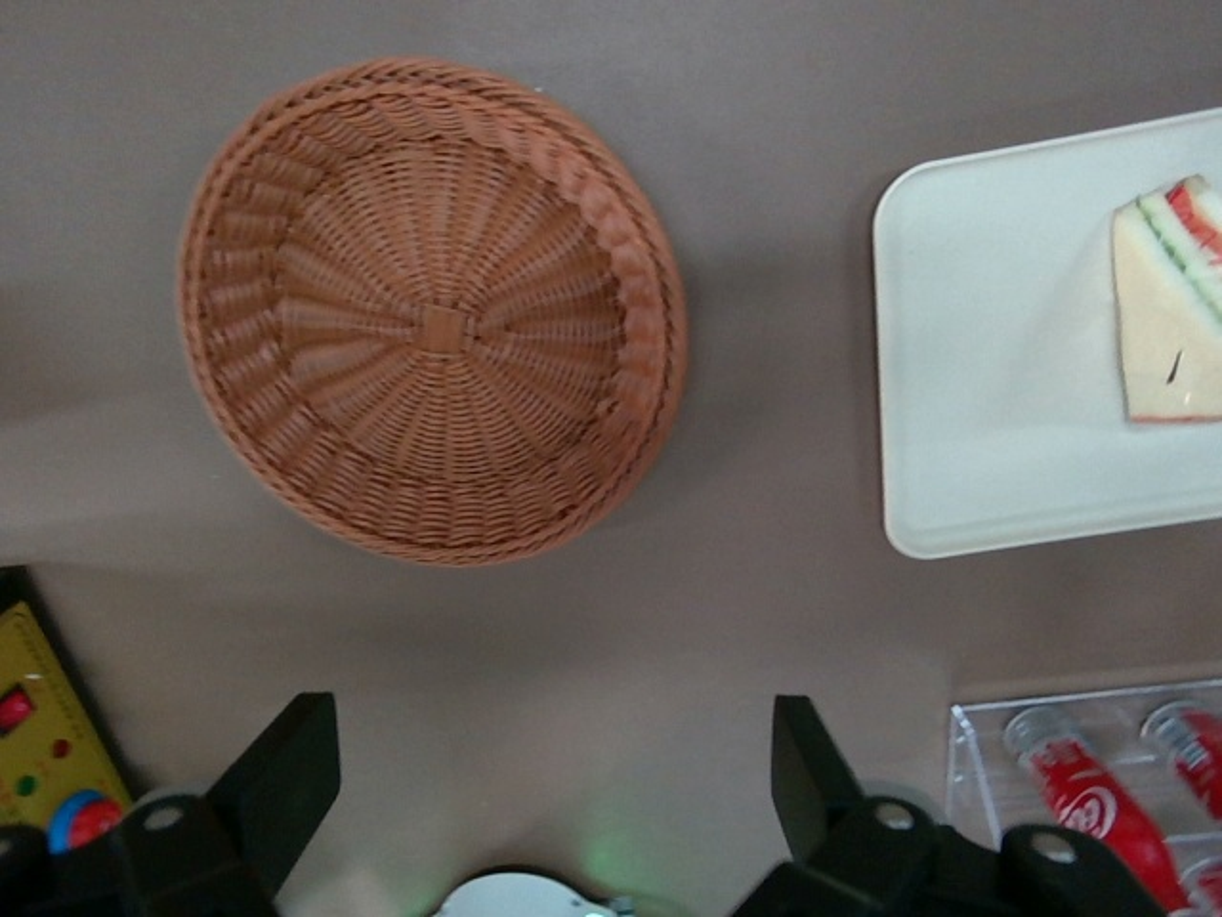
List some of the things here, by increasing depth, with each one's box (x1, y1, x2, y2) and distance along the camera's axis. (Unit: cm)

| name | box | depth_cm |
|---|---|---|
| sandwich | [1111, 176, 1222, 422] | 42.1 |
| brown wicker basket | [179, 59, 685, 565] | 45.5 |
| white rectangular tray | [874, 109, 1222, 558] | 49.4 |
| red soda bottle | [1002, 707, 1191, 913] | 50.3 |
| yellow control box | [0, 569, 132, 852] | 55.9 |
| clear plastic container | [945, 680, 1222, 875] | 61.7 |

